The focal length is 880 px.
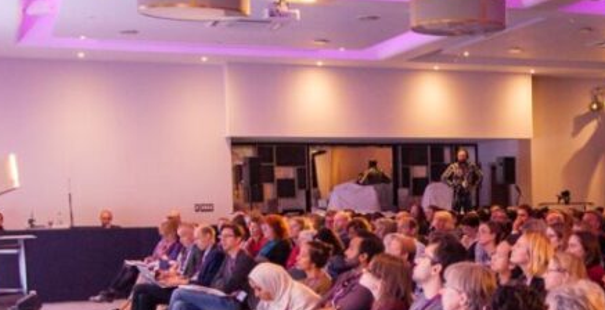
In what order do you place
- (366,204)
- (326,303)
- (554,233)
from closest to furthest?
1. (326,303)
2. (554,233)
3. (366,204)

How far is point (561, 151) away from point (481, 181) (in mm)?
2094

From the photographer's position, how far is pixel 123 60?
43.7 ft

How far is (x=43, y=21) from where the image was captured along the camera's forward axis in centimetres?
1136

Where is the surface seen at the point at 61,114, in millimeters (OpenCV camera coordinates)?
(-3673, -619, 13093)

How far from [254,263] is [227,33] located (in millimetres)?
4851

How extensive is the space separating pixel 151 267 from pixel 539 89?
9.74 metres

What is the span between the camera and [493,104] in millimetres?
15845

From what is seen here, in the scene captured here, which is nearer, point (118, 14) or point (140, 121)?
point (118, 14)

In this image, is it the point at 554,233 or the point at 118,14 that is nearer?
the point at 554,233

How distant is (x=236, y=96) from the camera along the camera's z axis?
13.9 meters

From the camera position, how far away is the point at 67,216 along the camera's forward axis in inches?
514

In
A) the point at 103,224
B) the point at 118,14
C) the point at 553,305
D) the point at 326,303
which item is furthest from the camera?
the point at 103,224

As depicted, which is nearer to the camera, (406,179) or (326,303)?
(326,303)

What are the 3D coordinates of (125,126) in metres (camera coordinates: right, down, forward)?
(-2.77, -0.44, 13.49)

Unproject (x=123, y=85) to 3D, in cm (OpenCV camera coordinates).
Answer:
(-279, -109, 1349)

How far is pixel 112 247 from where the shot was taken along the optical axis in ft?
39.2

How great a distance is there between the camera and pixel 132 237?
1210 centimetres

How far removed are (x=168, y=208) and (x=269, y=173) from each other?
2020 millimetres

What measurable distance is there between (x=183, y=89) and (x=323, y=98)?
2.29m

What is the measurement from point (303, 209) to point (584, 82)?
6228mm

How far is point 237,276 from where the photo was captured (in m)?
7.76

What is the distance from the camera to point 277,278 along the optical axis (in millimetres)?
6105
